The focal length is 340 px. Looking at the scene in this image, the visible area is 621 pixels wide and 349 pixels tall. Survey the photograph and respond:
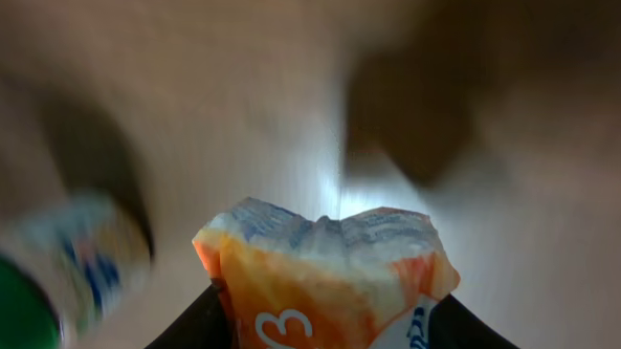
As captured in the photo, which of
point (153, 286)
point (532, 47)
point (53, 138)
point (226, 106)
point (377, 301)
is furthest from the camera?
point (153, 286)

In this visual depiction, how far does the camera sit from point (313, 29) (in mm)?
127

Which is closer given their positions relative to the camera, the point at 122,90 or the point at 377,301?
the point at 377,301

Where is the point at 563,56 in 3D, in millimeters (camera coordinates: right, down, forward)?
(78, -36, 103)

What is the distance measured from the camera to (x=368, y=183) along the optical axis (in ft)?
0.47

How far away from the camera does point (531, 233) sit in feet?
0.41

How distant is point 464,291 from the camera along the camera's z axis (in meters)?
0.15

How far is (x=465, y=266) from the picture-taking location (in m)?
0.14

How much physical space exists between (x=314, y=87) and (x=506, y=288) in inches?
4.48

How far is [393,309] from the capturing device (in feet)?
0.23

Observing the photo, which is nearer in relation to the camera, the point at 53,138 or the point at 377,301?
the point at 377,301

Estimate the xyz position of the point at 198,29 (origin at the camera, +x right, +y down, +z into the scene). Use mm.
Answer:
(-47, -61, 143)

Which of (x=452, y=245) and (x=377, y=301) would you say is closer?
(x=377, y=301)

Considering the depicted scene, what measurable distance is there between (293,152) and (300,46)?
0.144ft

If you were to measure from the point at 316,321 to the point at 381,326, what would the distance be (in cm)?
1.4

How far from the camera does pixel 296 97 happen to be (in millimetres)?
139

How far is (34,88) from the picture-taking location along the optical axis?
195 millimetres

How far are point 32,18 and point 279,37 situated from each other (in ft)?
0.46

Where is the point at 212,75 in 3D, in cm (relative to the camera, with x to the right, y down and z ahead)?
(-4.3, -4.3, 15.0)

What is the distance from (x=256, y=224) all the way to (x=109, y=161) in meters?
0.15

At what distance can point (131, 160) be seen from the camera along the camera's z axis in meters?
0.19

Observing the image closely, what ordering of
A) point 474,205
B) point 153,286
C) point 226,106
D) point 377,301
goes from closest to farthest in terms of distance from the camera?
point 377,301 → point 474,205 → point 226,106 → point 153,286

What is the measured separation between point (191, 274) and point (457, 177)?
163mm
